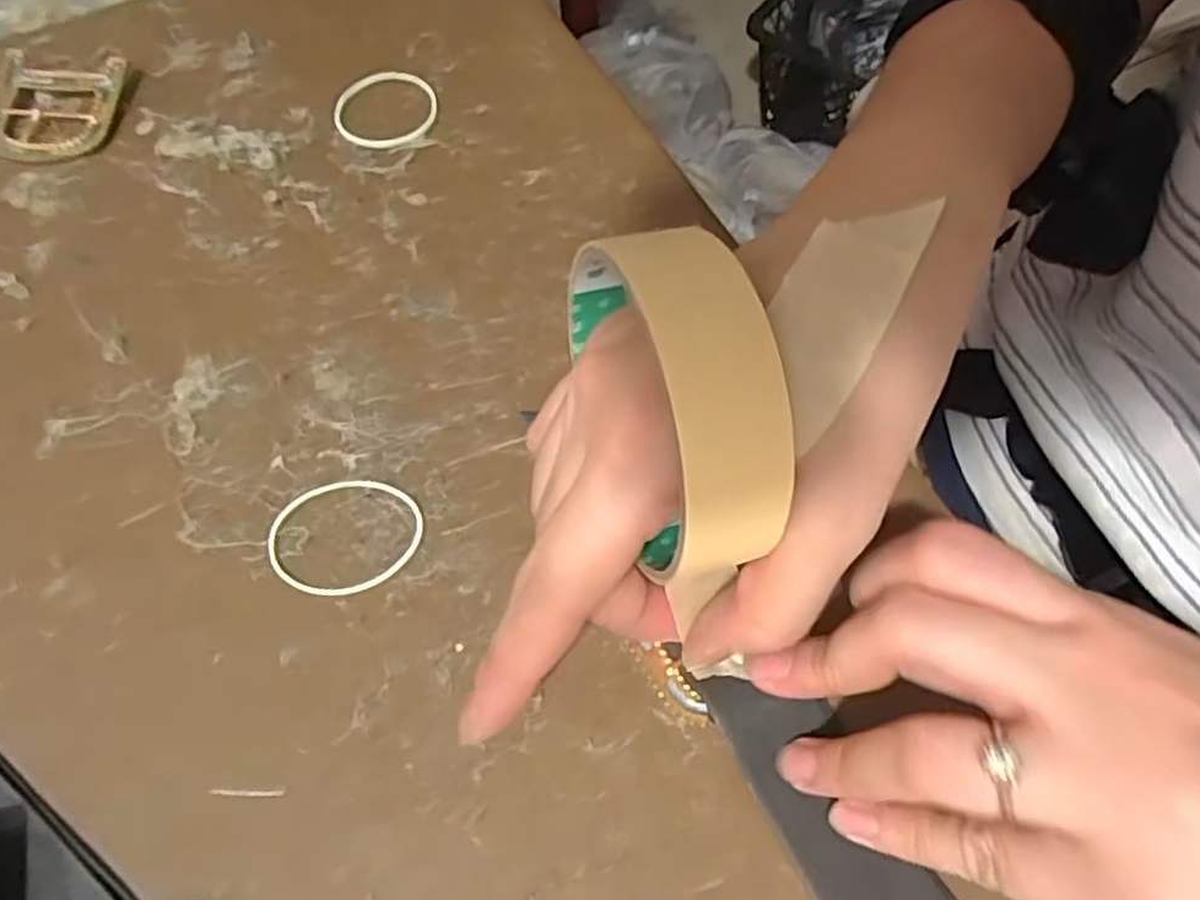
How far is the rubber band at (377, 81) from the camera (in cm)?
31.2
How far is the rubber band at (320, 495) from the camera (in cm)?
23.5
